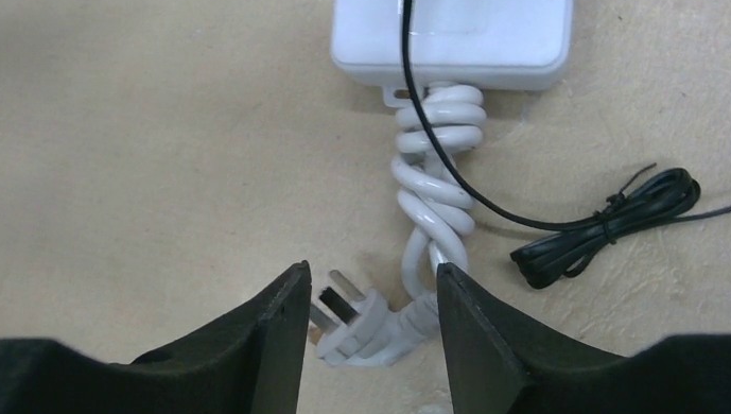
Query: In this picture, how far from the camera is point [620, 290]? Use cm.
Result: About 16.0 cm.
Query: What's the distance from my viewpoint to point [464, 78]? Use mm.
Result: About 151 mm from the camera.
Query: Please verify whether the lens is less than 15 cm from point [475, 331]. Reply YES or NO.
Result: YES
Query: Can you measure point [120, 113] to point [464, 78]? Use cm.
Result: It comes to 17.3 cm.
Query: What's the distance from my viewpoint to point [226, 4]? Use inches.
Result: Point [226, 4] sits about 8.2 in away.
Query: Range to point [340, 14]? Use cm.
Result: Roughly 15.7 cm.
